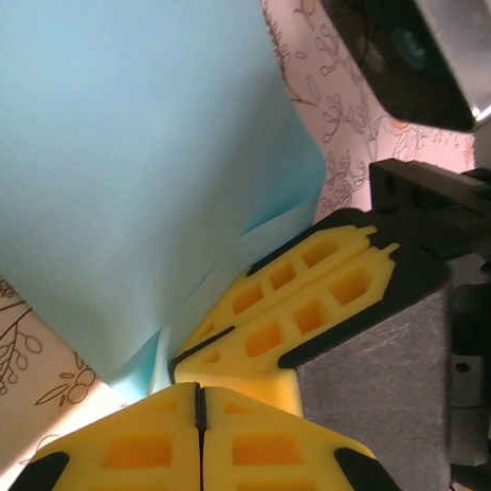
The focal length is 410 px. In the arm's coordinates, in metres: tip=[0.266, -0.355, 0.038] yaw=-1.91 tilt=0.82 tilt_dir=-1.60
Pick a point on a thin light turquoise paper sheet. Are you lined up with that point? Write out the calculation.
Thin light turquoise paper sheet: at (103, 143)
Going straight down, the gripper lands at: (141, 372)
Error right in the image ≈ -0.009 m
Error up in the image ≈ 0.058 m
Image right, in the arm's axes = (cos(yaw), sin(yaw)) = (cos(-1.91), sin(-1.91)) = (-0.333, -0.943)
Image up, in the arm's axes = (-sin(yaw), cos(yaw)) = (0.943, -0.333)
Move = error right × image right + error up × image up = -0.009 × (-0.333, -0.943) + 0.058 × (0.943, -0.333) = (0.058, -0.011) m
Goal = tip + move = (0.266, -0.355) + (0.058, -0.011) = (0.324, -0.366) m
Distance to move = √(0.058² + (-0.011)²) = 0.059 m
Lined up (within 0.02 m)? 0.059 ≥ 0.02, so no
